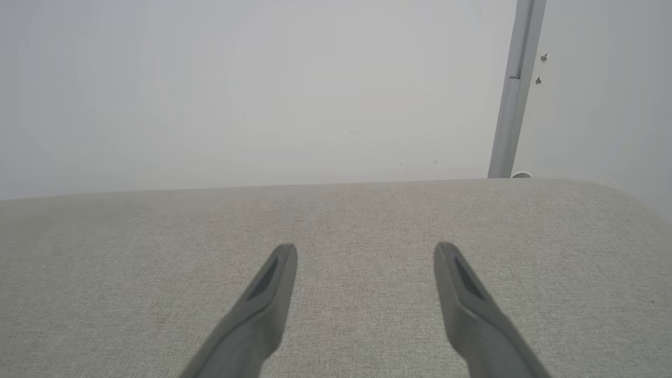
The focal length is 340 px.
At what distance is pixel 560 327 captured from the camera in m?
0.239

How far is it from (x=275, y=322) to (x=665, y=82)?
30.22 inches

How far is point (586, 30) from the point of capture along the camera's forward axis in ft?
1.653

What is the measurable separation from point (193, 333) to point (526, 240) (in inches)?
12.22

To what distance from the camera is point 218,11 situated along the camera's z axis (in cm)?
50.6

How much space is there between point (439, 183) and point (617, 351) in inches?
10.10

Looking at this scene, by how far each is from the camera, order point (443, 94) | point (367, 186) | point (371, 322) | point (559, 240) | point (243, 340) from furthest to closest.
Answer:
point (443, 94)
point (367, 186)
point (559, 240)
point (371, 322)
point (243, 340)

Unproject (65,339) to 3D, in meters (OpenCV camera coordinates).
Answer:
(-0.211, 0.117, 0.265)

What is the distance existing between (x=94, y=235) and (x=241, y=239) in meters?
0.177

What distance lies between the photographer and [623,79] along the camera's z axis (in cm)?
53.7

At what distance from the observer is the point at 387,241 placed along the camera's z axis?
0.334m

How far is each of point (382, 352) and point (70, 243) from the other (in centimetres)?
36.0

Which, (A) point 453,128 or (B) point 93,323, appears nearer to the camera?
(B) point 93,323

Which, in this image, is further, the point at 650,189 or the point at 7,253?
the point at 650,189

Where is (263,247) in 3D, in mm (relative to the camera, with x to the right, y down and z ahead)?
(-72, 58, 340)

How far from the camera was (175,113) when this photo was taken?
586 millimetres

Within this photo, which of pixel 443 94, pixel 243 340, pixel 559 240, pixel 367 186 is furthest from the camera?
pixel 443 94

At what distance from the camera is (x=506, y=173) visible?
62.9 centimetres

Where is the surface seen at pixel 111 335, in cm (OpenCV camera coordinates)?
(-17.4, 11.4, 26.5)

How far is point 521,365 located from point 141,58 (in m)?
0.638

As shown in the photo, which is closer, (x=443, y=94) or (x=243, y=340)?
(x=243, y=340)

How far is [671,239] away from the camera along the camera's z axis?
324 mm

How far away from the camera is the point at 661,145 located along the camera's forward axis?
589 mm
